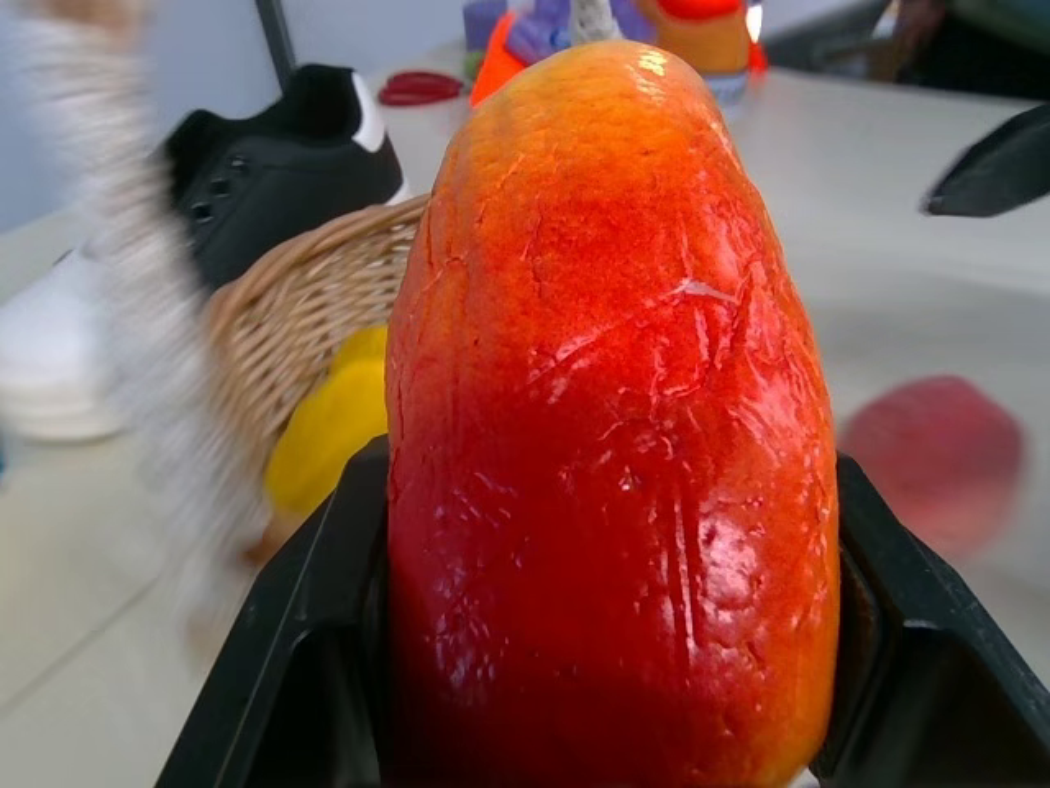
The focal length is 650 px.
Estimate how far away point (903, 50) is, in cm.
83.0
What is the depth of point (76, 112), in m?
0.101
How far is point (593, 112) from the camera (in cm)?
7.1
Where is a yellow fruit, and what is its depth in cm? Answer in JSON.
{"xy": [328, 430], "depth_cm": 22.4}
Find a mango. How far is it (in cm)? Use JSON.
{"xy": [616, 444], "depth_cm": 5.6}
